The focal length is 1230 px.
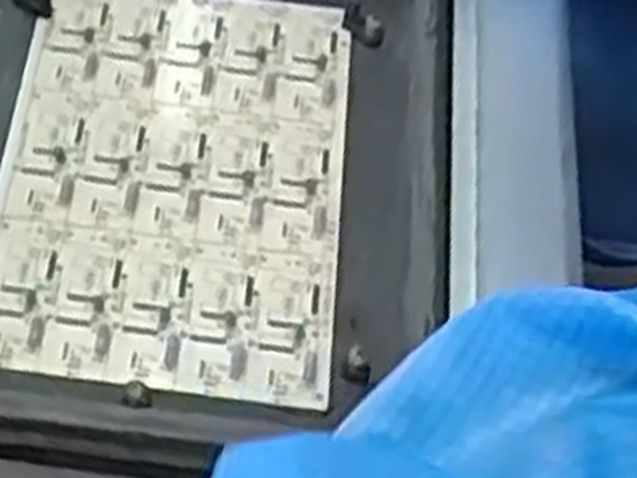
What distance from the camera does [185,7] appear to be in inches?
20.51

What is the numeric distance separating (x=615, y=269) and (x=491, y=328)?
454 millimetres

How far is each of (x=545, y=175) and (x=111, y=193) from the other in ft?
0.53

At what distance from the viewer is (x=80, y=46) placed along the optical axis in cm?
49.8

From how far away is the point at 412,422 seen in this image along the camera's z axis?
0.39 meters

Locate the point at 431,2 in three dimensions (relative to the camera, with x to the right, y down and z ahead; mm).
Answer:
(44, -95, 522)

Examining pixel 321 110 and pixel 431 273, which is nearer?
pixel 431 273

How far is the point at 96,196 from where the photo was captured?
1.500ft

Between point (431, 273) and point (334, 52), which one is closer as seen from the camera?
point (431, 273)

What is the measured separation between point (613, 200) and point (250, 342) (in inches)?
16.02

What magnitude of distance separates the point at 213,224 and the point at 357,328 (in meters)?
0.07

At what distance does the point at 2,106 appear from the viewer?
1.570ft

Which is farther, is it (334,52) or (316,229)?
(334,52)

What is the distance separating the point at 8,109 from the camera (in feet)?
1.57

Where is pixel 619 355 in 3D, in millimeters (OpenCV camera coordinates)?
(88, 35, 379)

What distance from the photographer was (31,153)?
46.7cm

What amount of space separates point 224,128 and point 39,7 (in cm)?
9.5

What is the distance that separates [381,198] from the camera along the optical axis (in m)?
0.47

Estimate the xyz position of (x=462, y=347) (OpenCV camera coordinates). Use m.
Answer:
(0.044, 0.034, 0.393)

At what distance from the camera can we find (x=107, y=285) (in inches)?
17.12

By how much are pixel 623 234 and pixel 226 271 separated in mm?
420
